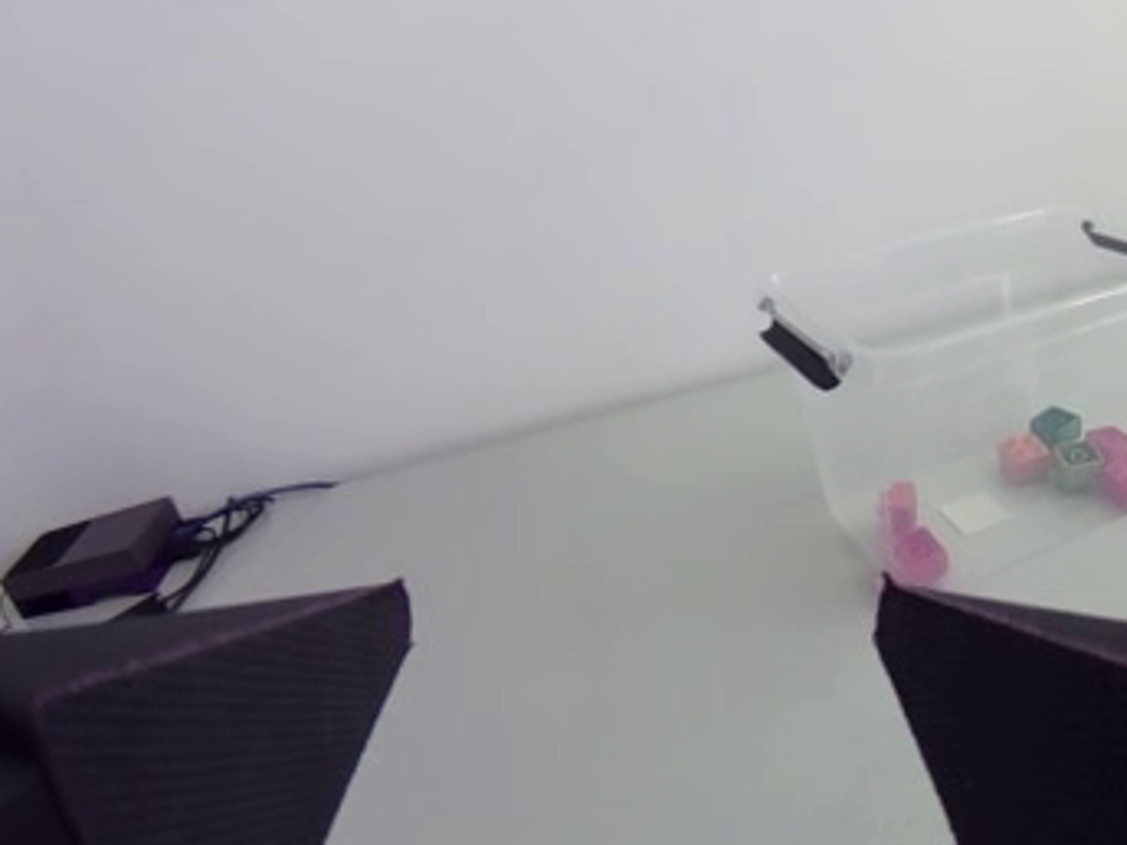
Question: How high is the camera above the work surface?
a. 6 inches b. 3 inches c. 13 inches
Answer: c

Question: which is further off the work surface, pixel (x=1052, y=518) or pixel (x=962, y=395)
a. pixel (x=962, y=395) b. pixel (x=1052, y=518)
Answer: a

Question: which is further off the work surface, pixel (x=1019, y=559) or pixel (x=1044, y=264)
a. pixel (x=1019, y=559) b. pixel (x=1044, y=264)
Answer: b

